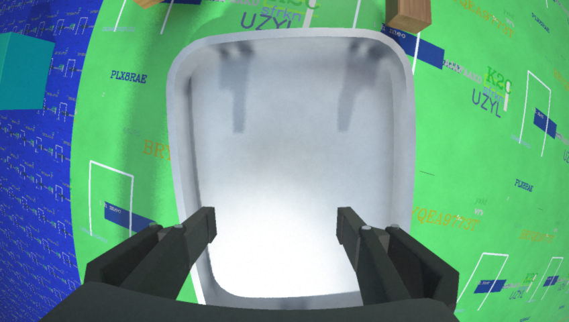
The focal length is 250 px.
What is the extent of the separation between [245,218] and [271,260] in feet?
0.170

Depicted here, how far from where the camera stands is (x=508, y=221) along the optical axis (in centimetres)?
23.1

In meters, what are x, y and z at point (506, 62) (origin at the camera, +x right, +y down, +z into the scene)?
(0.270, -0.120, 0.200)

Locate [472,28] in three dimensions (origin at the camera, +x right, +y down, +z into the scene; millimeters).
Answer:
(212, -150, 196)

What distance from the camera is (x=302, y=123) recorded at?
0.705 feet

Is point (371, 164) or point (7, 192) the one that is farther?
point (7, 192)

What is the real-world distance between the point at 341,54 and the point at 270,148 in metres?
0.106

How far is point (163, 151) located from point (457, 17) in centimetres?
34.6

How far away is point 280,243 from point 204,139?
4.81 inches

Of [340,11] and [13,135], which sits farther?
[13,135]

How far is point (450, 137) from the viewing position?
217 mm

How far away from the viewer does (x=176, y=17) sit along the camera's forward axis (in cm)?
20.3

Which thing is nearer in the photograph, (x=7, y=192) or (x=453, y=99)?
(x=453, y=99)

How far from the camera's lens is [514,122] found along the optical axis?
0.211 m

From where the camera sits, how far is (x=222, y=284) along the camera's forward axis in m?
0.243

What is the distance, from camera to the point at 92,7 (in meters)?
0.919

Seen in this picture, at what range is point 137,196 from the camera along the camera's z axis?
9.15 inches
